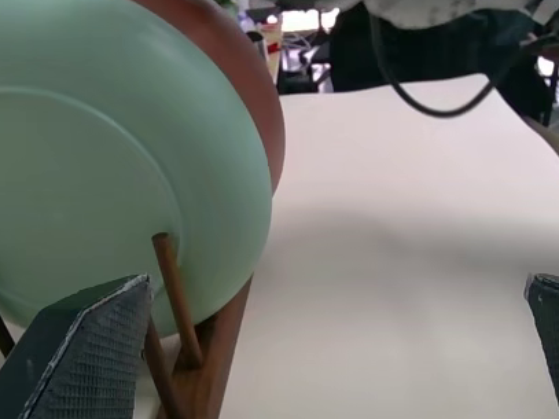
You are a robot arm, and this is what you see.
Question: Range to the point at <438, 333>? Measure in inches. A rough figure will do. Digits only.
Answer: 11

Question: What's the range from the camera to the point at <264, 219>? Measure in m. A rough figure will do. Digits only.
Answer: 0.26

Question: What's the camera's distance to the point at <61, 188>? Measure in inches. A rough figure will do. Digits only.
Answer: 9

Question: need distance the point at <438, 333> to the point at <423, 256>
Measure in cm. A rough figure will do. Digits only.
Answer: 8

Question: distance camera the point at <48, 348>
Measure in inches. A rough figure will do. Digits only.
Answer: 3

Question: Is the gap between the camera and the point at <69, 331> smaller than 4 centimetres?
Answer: no

